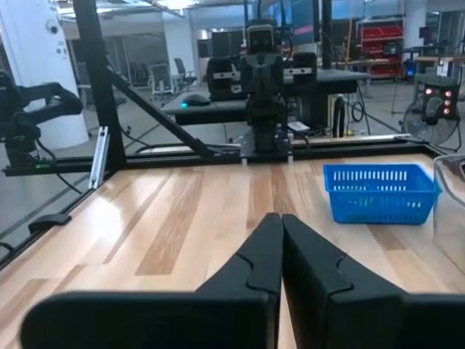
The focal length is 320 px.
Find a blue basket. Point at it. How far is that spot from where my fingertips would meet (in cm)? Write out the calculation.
Where the fingertips would meet: pixel (282, 226), depth: about 10.9 cm
Blue basket: pixel (382, 193), depth: about 44.4 cm
Forward = object depth - fingertip depth = 44.4 - 10.9 = 33.5 cm
Right of the fingertips: about 17.1 cm
Down from the fingertips: about 1.1 cm
Total distance = sqrt(forward^2 + right^2 + down^2) = sqrt(33.5^2 + 17.1^2 + 1.1^2) = 37.6 cm
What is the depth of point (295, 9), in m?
1.037
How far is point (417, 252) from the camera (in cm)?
39.4
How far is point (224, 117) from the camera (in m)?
1.173
